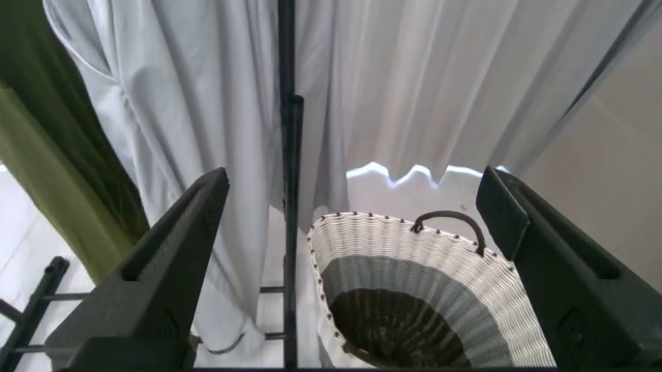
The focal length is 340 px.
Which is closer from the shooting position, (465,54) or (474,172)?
(465,54)

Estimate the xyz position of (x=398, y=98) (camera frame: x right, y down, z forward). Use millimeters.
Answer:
(254, -314, 1205)

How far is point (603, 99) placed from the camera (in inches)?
39.09

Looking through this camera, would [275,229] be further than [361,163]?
No

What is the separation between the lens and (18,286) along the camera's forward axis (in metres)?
0.991

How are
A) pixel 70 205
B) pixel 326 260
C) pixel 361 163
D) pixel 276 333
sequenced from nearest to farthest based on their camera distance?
pixel 70 205 → pixel 326 260 → pixel 276 333 → pixel 361 163

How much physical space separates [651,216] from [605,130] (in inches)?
10.89

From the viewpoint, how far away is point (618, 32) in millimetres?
1104

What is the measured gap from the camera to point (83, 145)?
1.536ft

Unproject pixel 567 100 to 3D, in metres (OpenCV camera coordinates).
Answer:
(0.924, -0.328, 1.273)

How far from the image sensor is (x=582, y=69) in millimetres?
1191

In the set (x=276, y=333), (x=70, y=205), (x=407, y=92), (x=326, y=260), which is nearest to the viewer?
(x=70, y=205)

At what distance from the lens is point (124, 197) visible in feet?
1.826

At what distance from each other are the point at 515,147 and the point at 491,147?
4.49 inches

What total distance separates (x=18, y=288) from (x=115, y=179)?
0.814 meters

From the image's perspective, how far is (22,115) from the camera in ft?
1.277

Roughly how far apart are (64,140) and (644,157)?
1275 millimetres

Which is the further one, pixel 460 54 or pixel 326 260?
pixel 460 54

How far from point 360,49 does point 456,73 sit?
1.139 ft

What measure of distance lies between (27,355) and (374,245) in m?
0.960

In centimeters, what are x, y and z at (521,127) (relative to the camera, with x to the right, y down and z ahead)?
(80.9, -24.2, 138.3)

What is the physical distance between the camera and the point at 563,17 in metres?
1.035

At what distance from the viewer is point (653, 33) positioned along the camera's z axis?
2.837 ft
